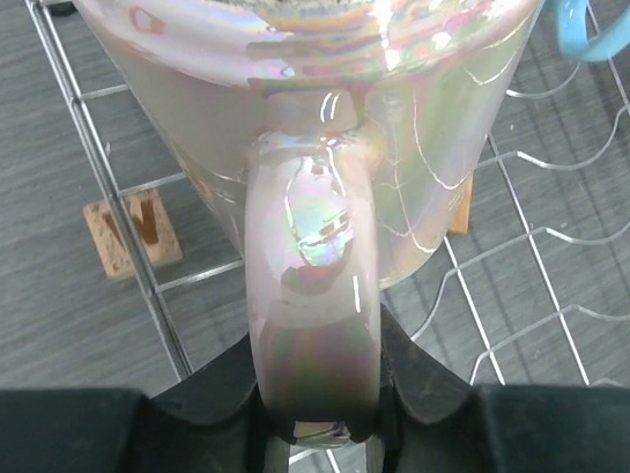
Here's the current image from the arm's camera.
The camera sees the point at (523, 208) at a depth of 28.0 centimetres.
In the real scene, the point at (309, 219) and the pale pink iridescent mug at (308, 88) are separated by 1.8 centimetres, point to point.
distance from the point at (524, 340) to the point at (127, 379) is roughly 20.4 centimetres
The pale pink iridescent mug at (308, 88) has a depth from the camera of 6.6 centimetres.
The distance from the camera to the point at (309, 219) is 7.1 centimetres.
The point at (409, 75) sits 6.7 centimetres from the camera.
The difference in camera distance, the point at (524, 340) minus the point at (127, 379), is 4.7 centimetres.
